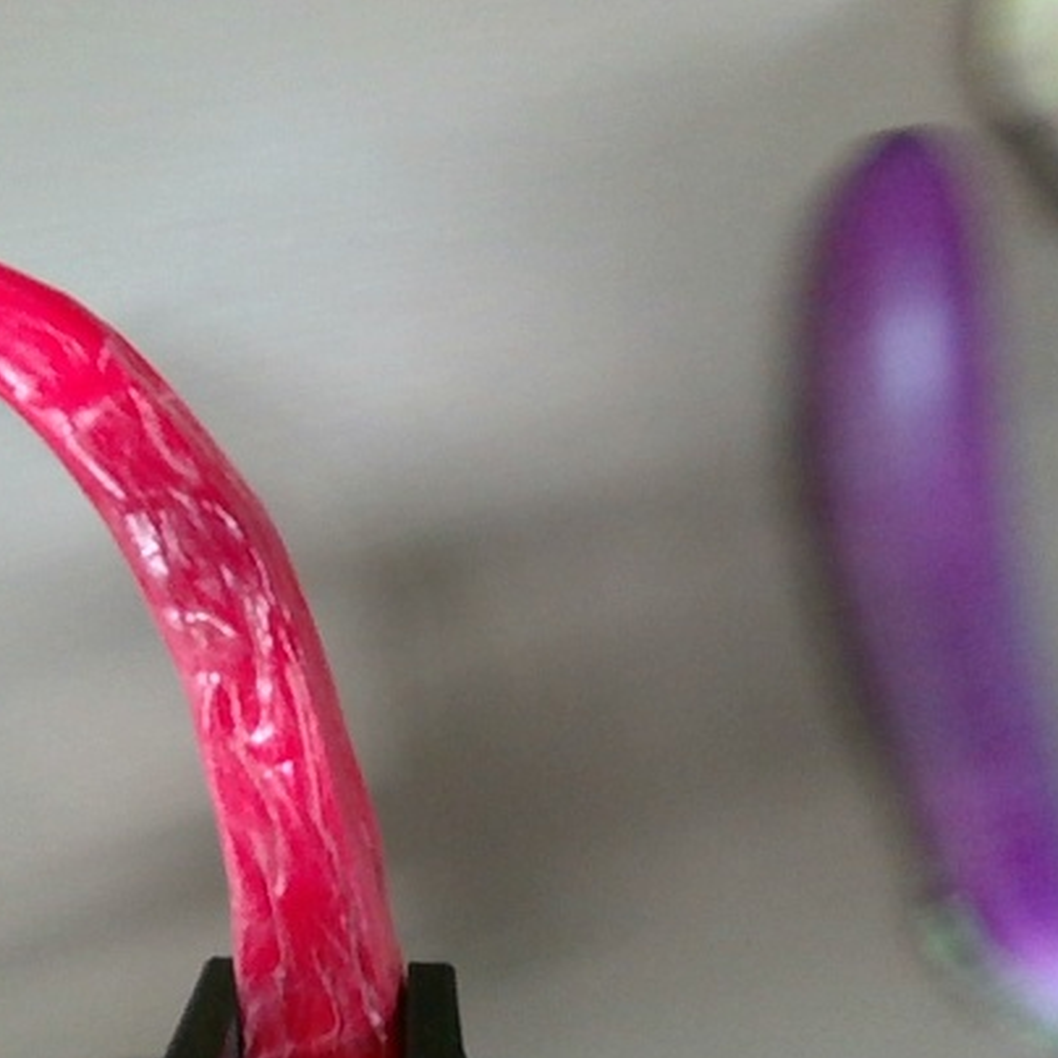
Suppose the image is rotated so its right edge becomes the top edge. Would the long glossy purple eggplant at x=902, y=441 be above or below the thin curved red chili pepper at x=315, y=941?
above
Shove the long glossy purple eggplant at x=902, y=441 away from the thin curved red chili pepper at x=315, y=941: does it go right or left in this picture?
right
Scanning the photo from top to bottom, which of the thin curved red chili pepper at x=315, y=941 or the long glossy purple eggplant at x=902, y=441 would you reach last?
the thin curved red chili pepper
